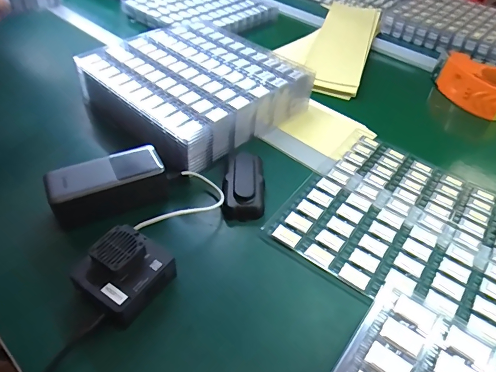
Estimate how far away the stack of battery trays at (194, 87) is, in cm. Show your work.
Edges: (75, 57), (314, 78)
Actual span ≈ 39.1 cm
Span in pixels = √((314 − 75)² + (78 − 57)²) = 240 px
Focal length ≈ 370 px
Distance = focal length × actual span / span in pixels = 370 × 39.1 / 240 = 60.3 cm
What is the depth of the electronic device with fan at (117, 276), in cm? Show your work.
Edges: (154, 241), (93, 304)
Actual span ≈ 8.7 cm
Span in pixels = √((154 − 93)² + (304 − 241)²) = 88 px
Distance = focal length × actual span / span in pixels = 370 × 8.7 / 88 = 36.6 cm
